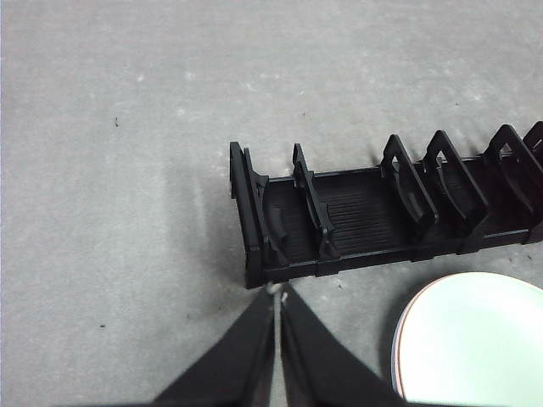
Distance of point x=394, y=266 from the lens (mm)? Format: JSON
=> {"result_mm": 396}
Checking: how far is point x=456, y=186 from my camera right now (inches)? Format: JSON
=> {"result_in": 17.3}
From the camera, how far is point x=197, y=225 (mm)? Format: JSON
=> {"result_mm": 401}
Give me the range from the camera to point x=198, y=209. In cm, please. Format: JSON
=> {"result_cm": 41.3}
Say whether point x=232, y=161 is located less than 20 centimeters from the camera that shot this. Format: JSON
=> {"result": false}
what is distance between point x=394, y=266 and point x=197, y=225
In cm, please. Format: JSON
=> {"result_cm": 20.8}
